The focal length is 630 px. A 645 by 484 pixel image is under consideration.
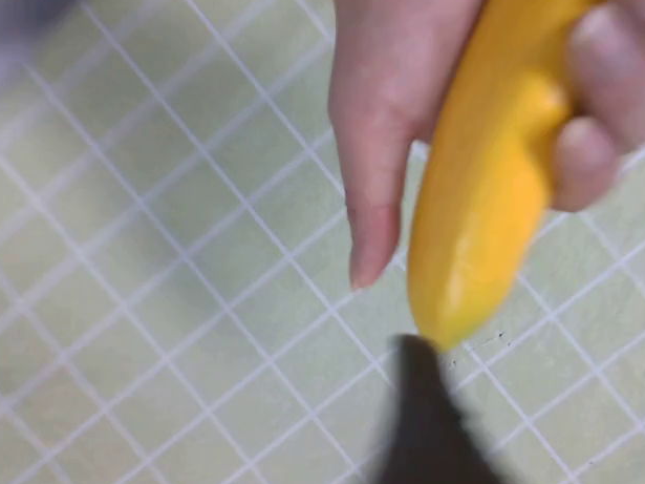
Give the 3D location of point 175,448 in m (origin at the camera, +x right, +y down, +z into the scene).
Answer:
(-0.089, 0.126, 0.384)

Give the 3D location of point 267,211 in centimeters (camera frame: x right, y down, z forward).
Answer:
(-3.2, -1.8, 37.3)

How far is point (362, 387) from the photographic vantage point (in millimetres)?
369

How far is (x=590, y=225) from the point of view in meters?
0.347

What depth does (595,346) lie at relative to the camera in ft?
1.151

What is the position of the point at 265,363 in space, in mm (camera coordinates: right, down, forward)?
(-34, 73, 375)

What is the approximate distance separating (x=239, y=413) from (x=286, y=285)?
0.082m

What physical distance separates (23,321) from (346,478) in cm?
38.3

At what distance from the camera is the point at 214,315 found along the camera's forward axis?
0.379 metres

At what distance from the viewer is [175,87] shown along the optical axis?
0.383m

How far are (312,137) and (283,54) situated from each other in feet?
0.166

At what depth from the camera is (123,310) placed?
38.8 centimetres

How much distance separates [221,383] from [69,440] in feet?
0.347

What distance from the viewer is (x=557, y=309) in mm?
353

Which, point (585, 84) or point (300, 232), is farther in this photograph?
point (300, 232)

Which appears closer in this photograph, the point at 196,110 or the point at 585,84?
the point at 585,84

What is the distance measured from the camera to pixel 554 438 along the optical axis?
1.163 feet

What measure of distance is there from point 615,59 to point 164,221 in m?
0.288

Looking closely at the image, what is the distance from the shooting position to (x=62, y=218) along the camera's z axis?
393mm

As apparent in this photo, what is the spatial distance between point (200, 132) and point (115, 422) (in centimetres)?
18.5

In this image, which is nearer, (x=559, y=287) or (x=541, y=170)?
(x=541, y=170)
